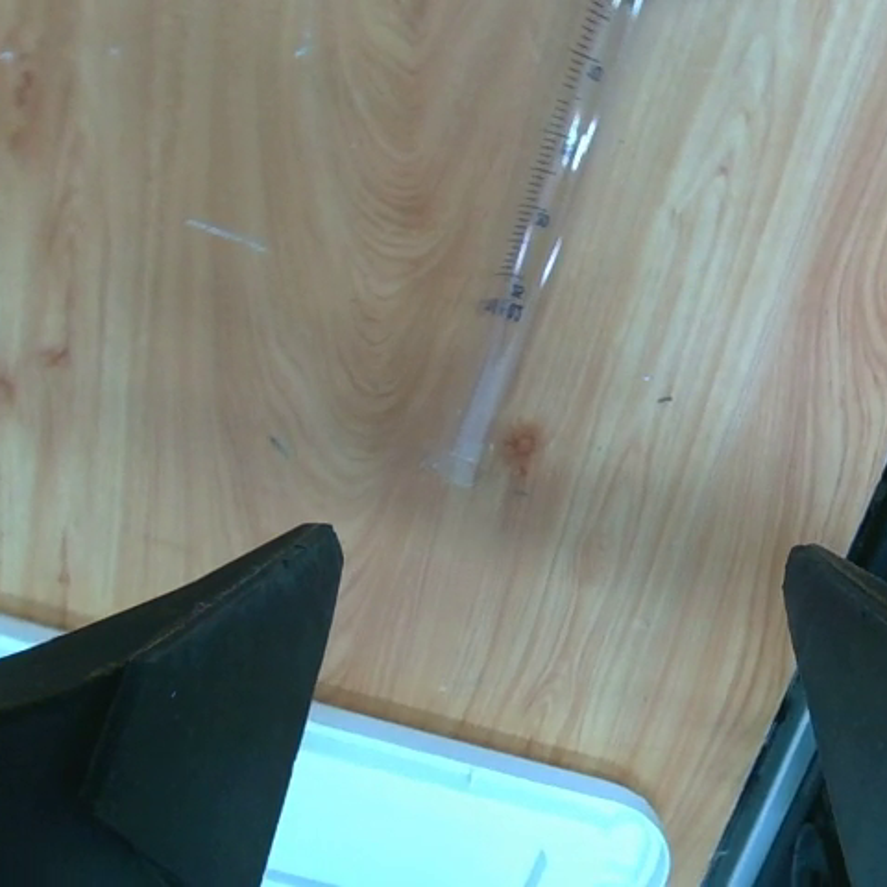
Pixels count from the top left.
The lid at (481, 817): nearer than 40 cm to the end effector's fingertips?
a. No b. Yes
-> b
